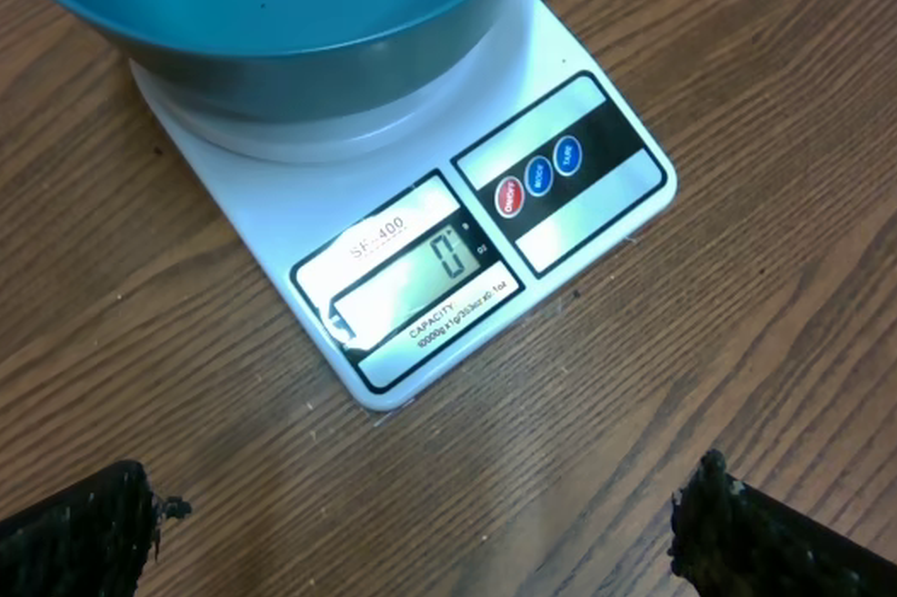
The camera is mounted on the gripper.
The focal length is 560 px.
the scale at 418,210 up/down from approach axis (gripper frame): 1.1 centimetres up
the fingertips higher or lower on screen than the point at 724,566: higher
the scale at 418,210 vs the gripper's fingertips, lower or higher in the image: higher
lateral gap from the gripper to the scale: 0.3 centimetres left
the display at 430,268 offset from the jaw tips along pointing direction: 11.6 centimetres
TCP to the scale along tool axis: 12.7 centimetres
